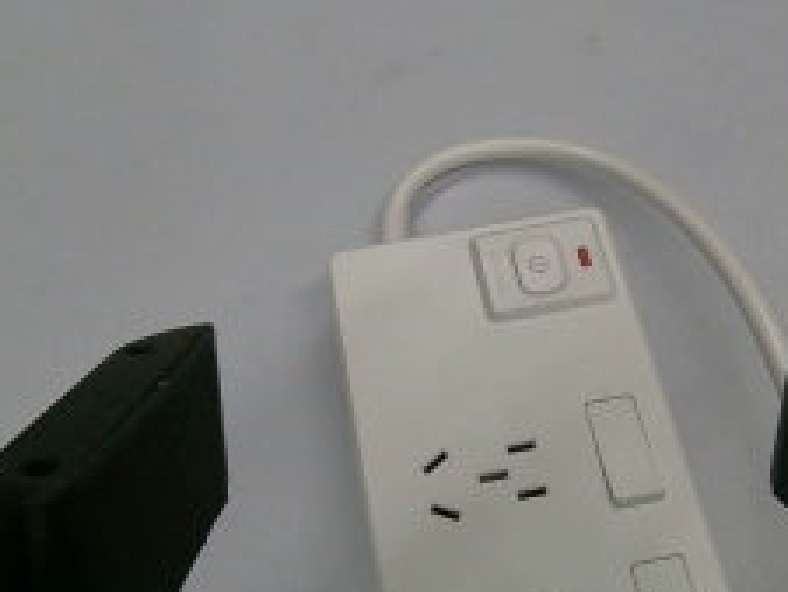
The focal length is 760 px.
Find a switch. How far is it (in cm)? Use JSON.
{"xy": [635, 481], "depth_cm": 19.7}
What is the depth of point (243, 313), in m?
0.247
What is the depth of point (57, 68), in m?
0.288
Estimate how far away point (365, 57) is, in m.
0.288
